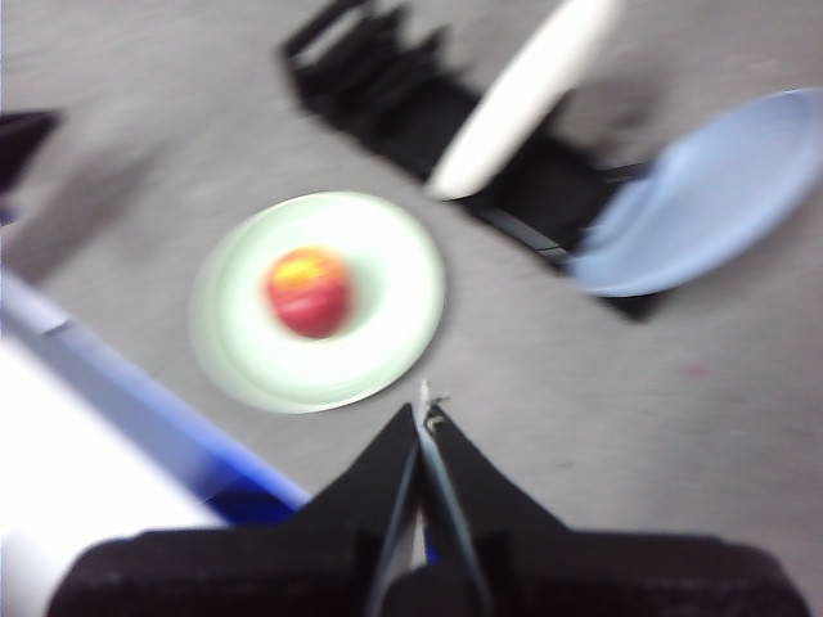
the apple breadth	6.7 centimetres
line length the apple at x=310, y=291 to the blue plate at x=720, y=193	31.8 centimetres
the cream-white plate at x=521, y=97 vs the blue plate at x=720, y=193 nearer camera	the cream-white plate
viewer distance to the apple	44.3 centimetres
